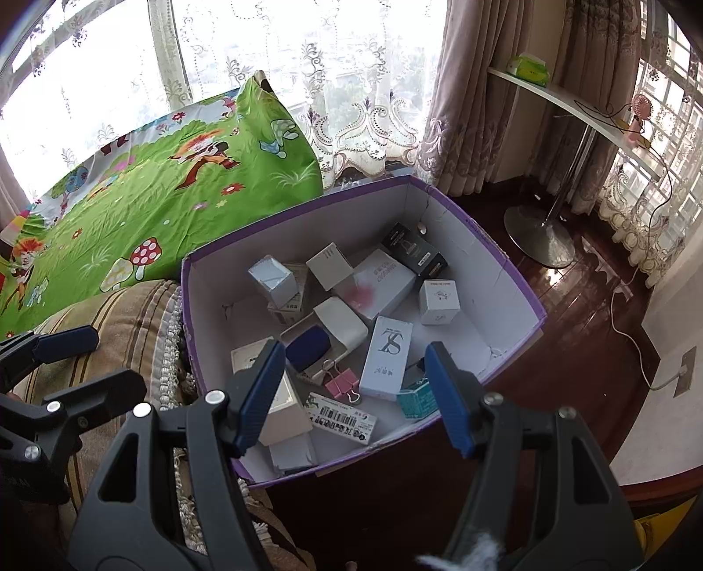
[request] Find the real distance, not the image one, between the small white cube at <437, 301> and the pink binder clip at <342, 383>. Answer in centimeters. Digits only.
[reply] 14.1
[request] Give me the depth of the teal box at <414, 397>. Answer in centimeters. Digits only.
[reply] 22.6
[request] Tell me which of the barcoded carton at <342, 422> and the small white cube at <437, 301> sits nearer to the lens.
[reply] barcoded carton
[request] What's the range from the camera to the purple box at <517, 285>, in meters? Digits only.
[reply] 0.237
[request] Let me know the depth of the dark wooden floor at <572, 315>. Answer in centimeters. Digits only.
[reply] 87.6
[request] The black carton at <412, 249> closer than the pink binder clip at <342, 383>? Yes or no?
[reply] no
